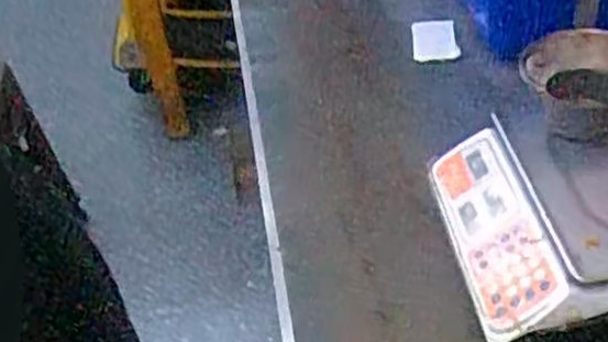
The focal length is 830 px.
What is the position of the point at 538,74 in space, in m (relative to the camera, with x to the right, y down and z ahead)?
(0.321, -0.133, 1.118)

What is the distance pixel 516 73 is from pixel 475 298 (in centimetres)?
41.9

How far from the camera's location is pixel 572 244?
80.1 centimetres

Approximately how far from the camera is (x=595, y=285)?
2.515 ft

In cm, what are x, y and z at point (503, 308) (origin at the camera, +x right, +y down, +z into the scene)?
(19.8, 13.7, 80.4)

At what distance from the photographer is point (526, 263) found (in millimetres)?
850

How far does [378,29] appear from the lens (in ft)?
4.798

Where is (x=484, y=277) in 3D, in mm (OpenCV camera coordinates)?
(187, 110, 840)

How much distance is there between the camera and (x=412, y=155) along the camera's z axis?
1.321 meters

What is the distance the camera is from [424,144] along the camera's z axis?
4.271ft

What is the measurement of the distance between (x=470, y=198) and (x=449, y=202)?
0.034 m

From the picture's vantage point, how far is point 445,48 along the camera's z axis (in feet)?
4.268

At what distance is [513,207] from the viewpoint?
902mm

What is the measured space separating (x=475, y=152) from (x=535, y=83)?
199 mm

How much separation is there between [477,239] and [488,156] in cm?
10.3

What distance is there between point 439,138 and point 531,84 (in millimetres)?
208

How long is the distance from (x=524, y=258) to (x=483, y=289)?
0.198 ft

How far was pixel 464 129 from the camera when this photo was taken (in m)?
1.244
